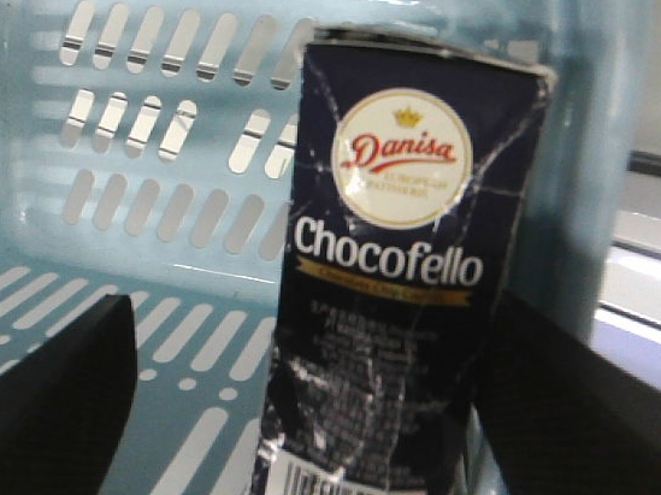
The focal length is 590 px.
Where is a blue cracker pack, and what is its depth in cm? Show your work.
Position in the image: (419, 130)
Edge pixels: (284, 258), (501, 284)
Size in the image = sqrt((501 - 284)^2 + (284 - 258)^2) = 219 px
True size ≈ 3.7 cm
Depth = focal length * true size / size in the image = 590 * 3.7 / 219 = 10.0 cm
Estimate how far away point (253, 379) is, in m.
0.241
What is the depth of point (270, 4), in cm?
25.6
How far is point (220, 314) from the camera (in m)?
0.276
